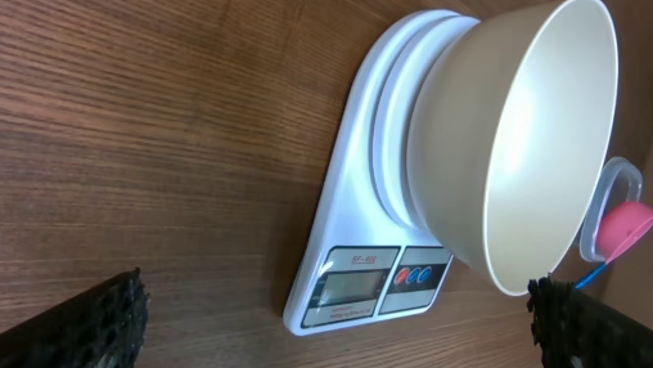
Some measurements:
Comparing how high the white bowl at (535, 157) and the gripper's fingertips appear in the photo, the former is higher.
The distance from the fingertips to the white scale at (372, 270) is 0.18 m.
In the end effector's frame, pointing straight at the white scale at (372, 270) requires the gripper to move down.
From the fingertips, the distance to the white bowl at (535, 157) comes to 0.25 m.
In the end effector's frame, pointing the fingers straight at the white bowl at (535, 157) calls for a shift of 0.14 m to the right and 0.06 m down.
